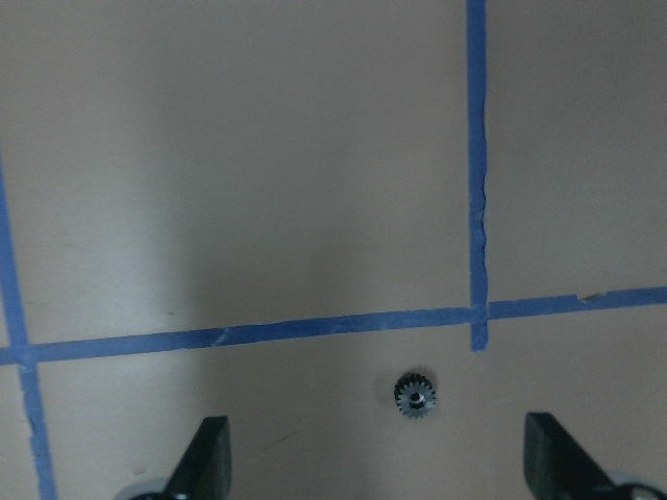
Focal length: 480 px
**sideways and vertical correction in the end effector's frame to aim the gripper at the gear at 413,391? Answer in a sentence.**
You'd move 0.029 metres to the right and 0.030 metres down.

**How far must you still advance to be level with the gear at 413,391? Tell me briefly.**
Close to 0.101 metres.

